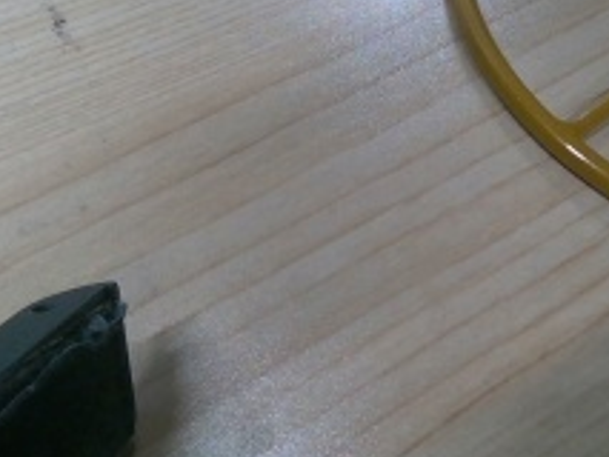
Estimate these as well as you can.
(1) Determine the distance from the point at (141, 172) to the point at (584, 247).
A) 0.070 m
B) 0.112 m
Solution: B
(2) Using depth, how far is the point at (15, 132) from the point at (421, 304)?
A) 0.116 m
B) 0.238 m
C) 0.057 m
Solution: A
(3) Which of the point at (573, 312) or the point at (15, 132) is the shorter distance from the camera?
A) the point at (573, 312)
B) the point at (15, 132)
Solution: A
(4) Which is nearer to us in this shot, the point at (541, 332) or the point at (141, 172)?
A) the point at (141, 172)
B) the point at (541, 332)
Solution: B
